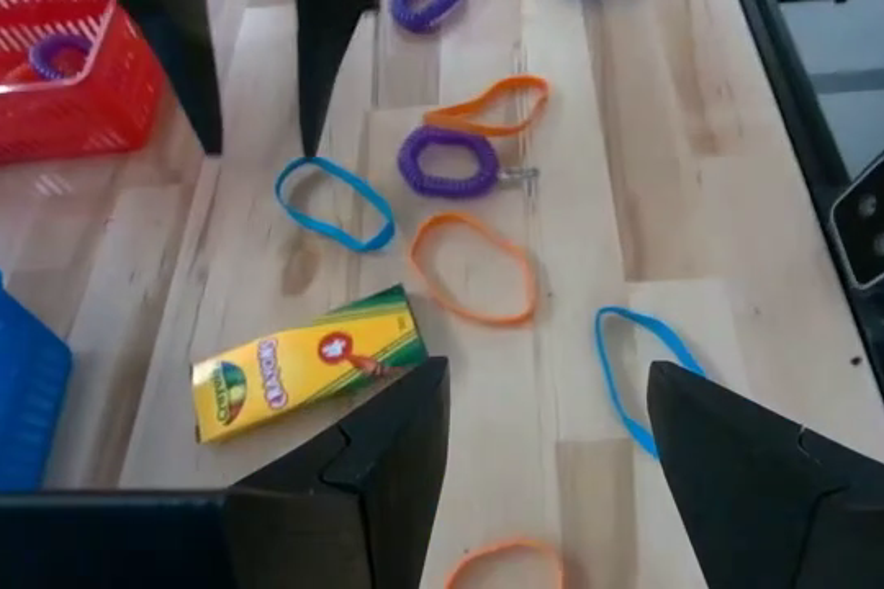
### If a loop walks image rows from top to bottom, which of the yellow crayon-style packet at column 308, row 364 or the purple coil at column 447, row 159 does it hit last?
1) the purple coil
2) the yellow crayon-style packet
2

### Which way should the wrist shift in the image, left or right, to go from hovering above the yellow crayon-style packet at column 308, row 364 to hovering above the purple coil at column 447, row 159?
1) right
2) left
1

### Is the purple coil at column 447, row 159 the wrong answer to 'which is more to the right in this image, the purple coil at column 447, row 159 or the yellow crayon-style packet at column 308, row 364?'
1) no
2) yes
1

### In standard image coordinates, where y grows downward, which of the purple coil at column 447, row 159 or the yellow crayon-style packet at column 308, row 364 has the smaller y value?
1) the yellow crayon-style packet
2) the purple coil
2

